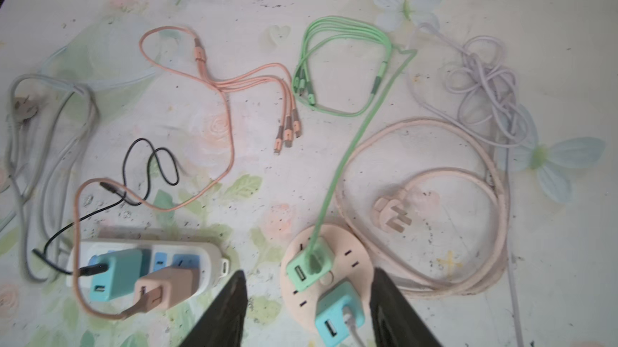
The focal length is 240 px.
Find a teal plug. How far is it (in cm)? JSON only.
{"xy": [342, 297], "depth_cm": 20.6}
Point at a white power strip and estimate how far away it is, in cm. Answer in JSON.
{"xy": [195, 255], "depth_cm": 28.0}
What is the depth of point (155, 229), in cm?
32.3
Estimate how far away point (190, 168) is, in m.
0.34
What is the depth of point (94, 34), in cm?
42.1
